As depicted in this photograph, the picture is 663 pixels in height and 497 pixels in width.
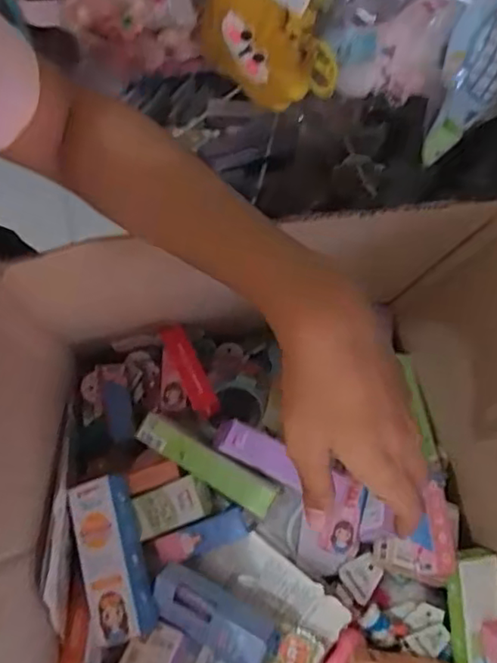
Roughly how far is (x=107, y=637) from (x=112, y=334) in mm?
256

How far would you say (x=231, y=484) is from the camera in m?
0.49

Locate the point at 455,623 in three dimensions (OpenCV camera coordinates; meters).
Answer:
(0.173, 0.244, 0.504)

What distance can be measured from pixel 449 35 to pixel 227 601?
0.42 meters

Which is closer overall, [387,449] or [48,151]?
[387,449]

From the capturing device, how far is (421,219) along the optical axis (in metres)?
0.40

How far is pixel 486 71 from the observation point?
13.47 inches

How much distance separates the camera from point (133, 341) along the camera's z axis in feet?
1.93

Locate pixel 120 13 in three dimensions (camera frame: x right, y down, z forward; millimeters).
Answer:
(-74, -185, 351)

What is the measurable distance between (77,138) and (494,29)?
230mm

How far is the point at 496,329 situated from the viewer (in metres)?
0.44

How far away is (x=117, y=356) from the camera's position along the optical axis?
607 mm

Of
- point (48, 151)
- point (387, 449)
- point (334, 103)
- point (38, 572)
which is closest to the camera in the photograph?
point (387, 449)

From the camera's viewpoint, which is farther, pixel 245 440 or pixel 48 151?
pixel 245 440

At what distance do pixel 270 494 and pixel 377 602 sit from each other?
0.482 ft

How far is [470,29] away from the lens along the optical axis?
13.11 inches

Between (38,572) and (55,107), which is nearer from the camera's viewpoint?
(55,107)

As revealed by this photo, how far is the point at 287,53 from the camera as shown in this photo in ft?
1.15

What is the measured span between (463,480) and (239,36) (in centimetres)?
39.4

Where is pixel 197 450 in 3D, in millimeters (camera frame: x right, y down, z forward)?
(-42, 98, 494)

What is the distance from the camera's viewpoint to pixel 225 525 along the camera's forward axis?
0.49 m

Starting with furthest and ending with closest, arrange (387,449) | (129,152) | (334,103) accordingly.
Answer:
1. (334,103)
2. (129,152)
3. (387,449)

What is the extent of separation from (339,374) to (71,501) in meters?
0.35
